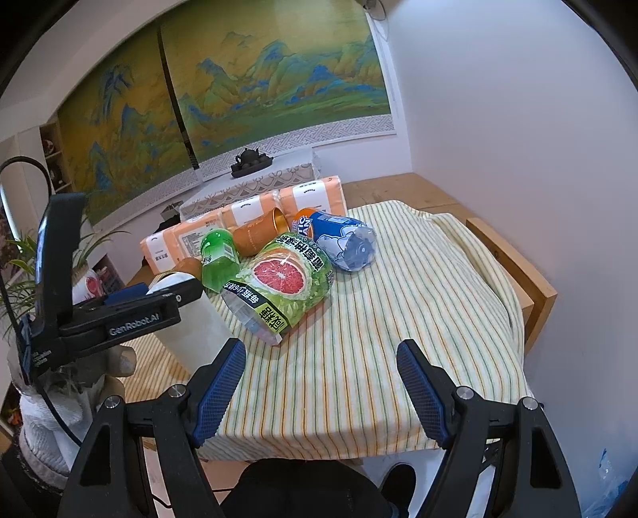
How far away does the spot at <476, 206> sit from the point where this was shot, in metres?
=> Close to 1.005 metres.
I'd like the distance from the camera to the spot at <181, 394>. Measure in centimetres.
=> It's roughly 6.9 centimetres from the lens.
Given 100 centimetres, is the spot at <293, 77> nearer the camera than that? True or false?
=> False.
